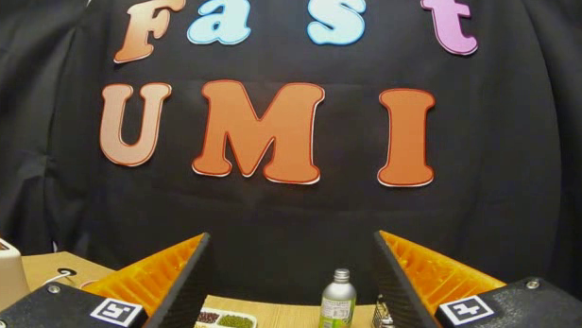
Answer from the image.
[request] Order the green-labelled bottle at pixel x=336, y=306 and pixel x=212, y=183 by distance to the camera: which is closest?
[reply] the green-labelled bottle at pixel x=336, y=306
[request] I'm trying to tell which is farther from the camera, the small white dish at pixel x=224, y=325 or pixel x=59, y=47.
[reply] pixel x=59, y=47
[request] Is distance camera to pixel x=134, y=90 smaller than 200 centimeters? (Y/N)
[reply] Y
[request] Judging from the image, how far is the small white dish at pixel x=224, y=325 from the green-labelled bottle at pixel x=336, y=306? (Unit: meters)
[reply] ~0.239 meters
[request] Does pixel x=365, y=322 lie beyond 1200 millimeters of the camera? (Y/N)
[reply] N
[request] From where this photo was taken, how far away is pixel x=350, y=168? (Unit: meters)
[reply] ~0.839 meters
